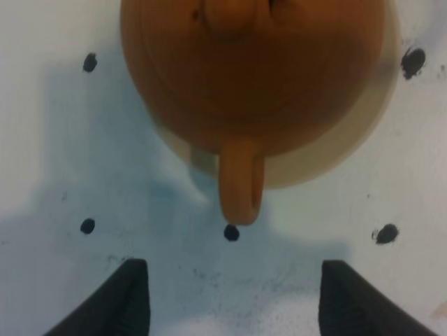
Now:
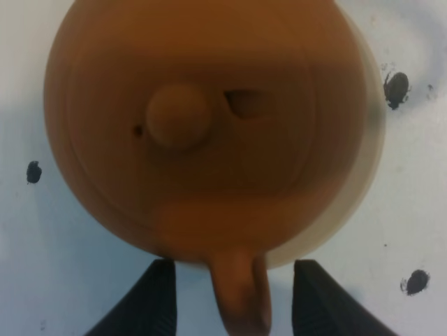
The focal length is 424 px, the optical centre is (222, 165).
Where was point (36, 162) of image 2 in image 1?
[94, 54]
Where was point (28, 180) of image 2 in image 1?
[84, 69]
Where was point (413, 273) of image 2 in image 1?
[385, 225]
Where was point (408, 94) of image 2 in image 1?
[422, 69]
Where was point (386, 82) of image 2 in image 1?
[406, 55]
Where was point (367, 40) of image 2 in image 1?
[399, 14]
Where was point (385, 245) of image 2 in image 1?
[368, 195]
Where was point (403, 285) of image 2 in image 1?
[374, 234]
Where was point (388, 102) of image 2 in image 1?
[403, 72]
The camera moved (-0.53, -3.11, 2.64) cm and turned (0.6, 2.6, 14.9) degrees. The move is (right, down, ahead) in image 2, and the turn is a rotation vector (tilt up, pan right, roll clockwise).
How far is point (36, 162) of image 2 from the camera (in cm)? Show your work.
Same point in image 1: (94, 54)
Lens distortion: small
Without the rotation = (94, 54) rotated by (-0.6, -2.6, -14.9) degrees = (49, 97)
Parallax in y = 97 - 162 = -65 px
Pixels from centre = 97 - 165 = -68 px
Depth = (focal length · move down - pixels from centre · move ahead) / parallax = (424 · (-3.11) - (-68) · 2.64) / (-65) = (-1318.64 - (-179.52)) / (-65) = -1139.12 / (-65) = 17.5 cm
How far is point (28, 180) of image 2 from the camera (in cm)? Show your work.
Same point in image 1: (84, 69)
Lens distortion: small
Without the rotation = (84, 69) rotated by (-0.6, -2.6, -14.9) degrees = (43, 114)
Parallax in y = 114 - 180 = -66 px
Pixels from centre = 114 - 165 = -51 px
Depth = (focal length · move down - pixels from centre · move ahead) / parallax = (424 · (-3.11) - (-51) · 2.64) / (-66) = (-1318.64 - (-134.64)) / (-66) = -1184 / (-66) = 17.9 cm
